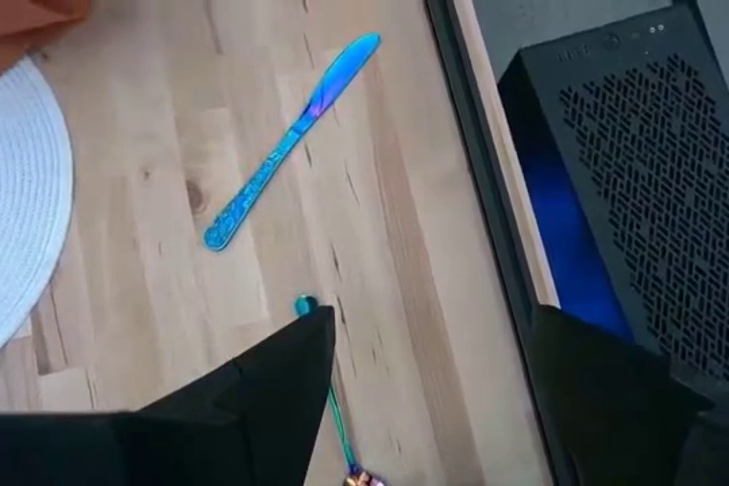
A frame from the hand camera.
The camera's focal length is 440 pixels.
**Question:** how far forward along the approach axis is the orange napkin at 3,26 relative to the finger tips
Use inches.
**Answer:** 11.0 inches

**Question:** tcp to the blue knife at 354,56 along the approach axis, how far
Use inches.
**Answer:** 12.1 inches

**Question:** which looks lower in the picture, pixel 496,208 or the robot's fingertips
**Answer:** the robot's fingertips

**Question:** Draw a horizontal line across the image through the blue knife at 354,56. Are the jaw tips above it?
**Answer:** no

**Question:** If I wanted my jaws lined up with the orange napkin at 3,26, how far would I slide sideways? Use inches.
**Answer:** left by 12.4 inches

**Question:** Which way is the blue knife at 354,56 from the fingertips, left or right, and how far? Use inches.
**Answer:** left by 1.7 inches

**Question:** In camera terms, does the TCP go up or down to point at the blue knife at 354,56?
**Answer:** up

